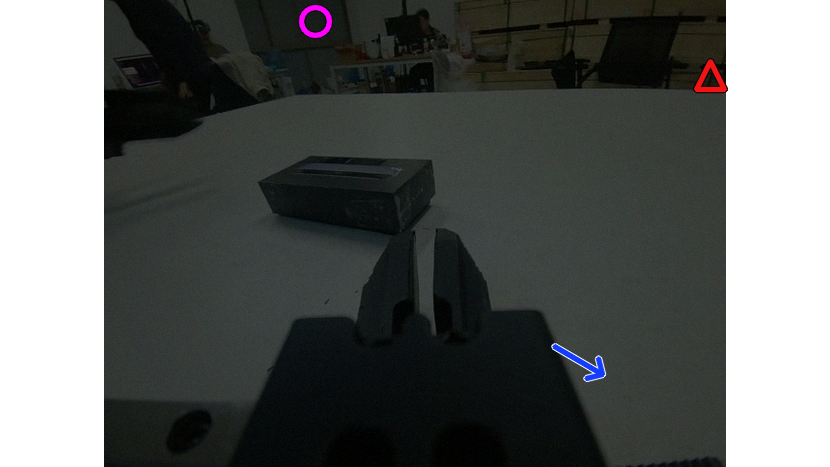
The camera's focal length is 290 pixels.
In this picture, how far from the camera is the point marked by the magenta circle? About 4.15 m from the camera.
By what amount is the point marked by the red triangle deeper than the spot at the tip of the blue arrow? 1.98 m.
